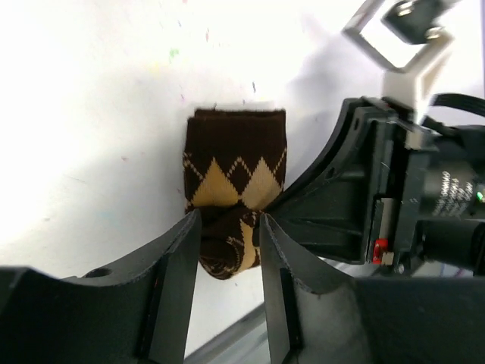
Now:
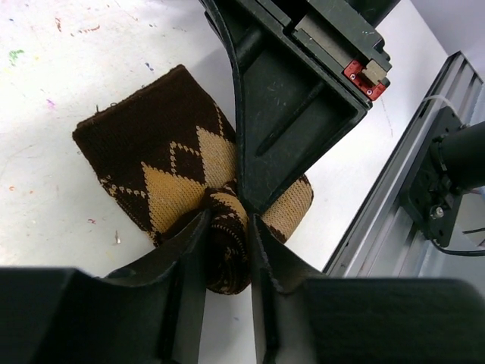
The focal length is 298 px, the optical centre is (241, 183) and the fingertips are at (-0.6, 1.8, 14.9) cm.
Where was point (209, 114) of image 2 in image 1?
[275, 154]
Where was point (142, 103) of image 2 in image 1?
[239, 123]
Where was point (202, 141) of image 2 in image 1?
[258, 169]
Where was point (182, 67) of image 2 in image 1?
[284, 113]
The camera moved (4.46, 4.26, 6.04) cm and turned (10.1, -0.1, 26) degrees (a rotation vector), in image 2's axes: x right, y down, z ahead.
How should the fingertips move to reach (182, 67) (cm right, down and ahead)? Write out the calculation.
Match in image 1: (284, 113)
Lens distortion: small
Corrected for the turn = (284, 113) rotated by (-10.1, 0.1, -26) degrees = (261, 154)
Disparity in y = 154 - 67 = 87 px
Pixels from centre = 154 - 183 = -29 px
Depth = (focal length * move down - pixels from centre * move ahead) / disparity = (298 * 4.26 - (-29) * 6.04) / 87 = (1269.48 - (-175.16)) / 87 = 1444.64 / 87 = 16.6 cm
Right of the camera = (x - centre x) * depth / focal length = (182 - 241) * 16.6 / 298 = -3.3 cm
Down from the camera = (y - centre y) * depth / focal length = (67 - 183) * 16.6 / 298 = -6.5 cm
From the fingertips = (right, down, depth) - fingertips = (-3.3, -6.5, 16.6) - (-0.6, 1.8, 14.9) = (-2.7, -8.3, 1.7) cm
Is that point where the fingertips would close? no
